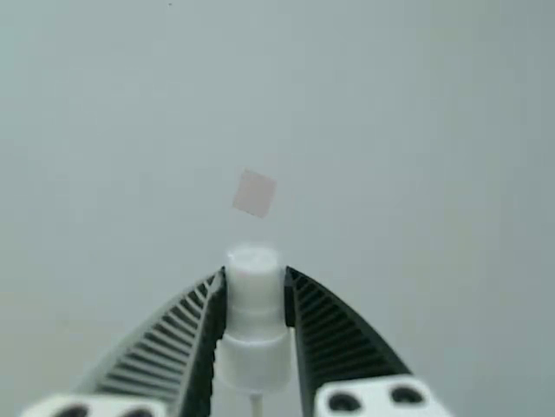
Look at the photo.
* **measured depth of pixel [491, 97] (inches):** 20.6
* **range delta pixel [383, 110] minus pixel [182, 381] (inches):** 17.9
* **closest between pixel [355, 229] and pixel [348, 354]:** pixel [348, 354]
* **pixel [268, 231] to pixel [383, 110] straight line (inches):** 9.0
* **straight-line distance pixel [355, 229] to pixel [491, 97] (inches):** 9.9
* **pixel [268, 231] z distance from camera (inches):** 21.6
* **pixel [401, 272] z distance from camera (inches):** 23.4
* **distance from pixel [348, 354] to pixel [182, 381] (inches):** 1.4
